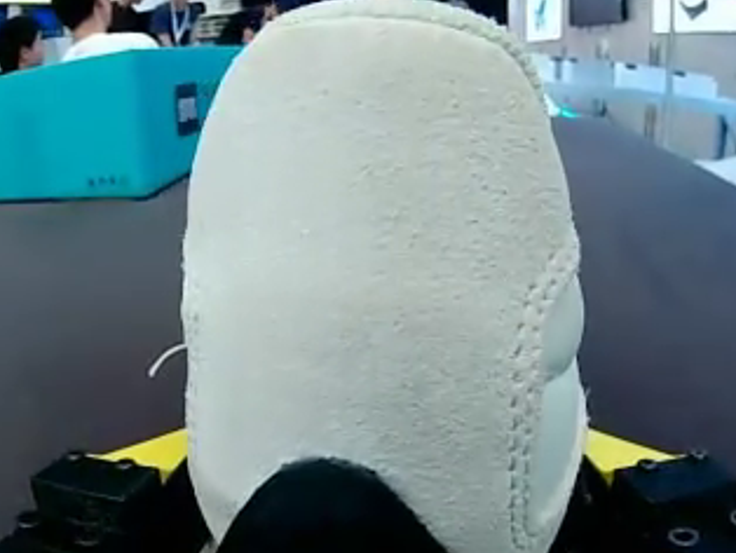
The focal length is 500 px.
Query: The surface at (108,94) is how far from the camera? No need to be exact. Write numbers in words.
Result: three hundred eighty-six millimetres
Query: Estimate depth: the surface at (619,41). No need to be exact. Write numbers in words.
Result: four thousand three hundred seventy-eight millimetres
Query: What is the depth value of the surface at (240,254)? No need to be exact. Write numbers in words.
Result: sixty-six millimetres
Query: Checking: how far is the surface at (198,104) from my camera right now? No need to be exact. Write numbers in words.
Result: five hundred twelve millimetres
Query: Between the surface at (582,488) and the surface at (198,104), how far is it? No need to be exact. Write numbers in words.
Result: five hundred forty-one millimetres
